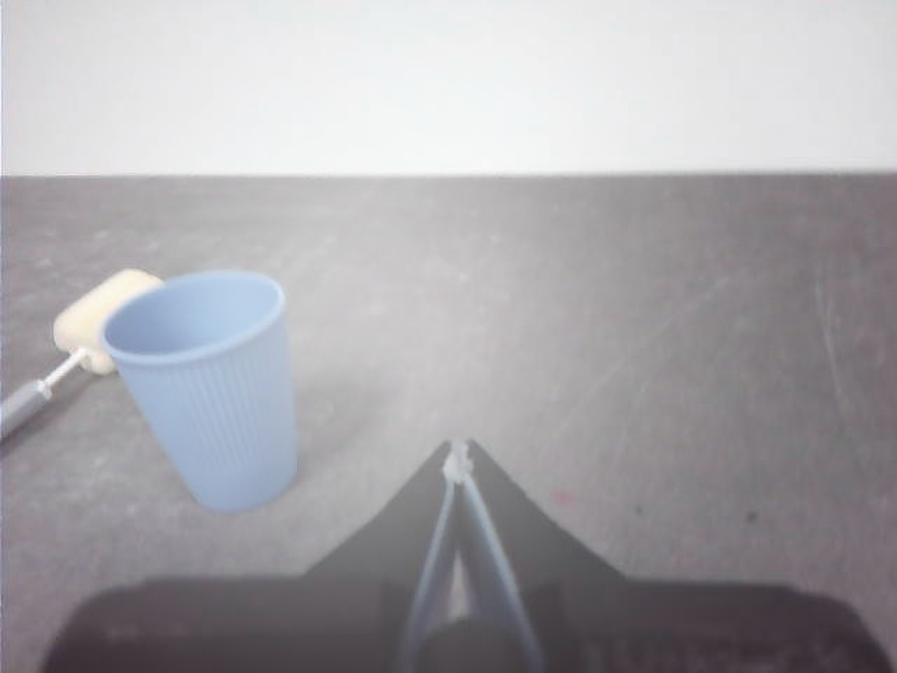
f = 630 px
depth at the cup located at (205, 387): 27.5 cm.
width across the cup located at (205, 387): 7.2 cm.
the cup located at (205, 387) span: 12.2 cm.
